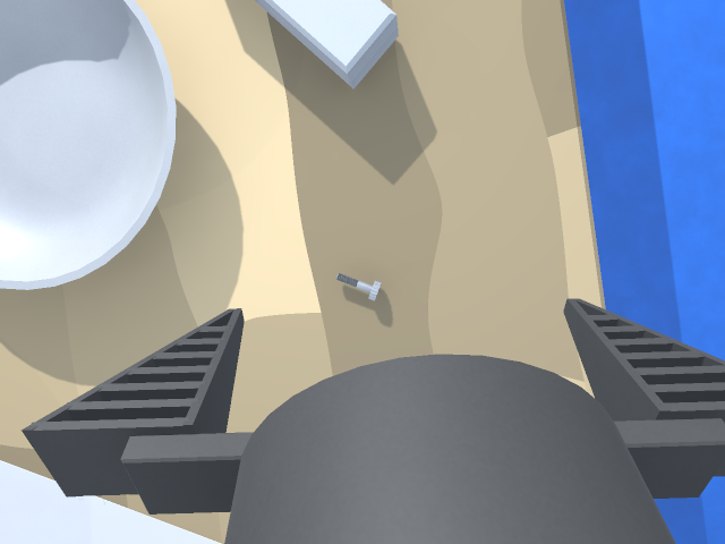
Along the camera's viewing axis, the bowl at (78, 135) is 19.3 centimetres out.
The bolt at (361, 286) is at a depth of 18.5 centimetres.
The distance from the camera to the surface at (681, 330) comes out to 76.4 centimetres.
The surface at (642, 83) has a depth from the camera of 74.1 centimetres.
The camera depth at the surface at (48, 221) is 19.6 centimetres.
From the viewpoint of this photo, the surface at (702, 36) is 72.7 centimetres away.
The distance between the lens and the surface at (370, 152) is 18.5 centimetres.
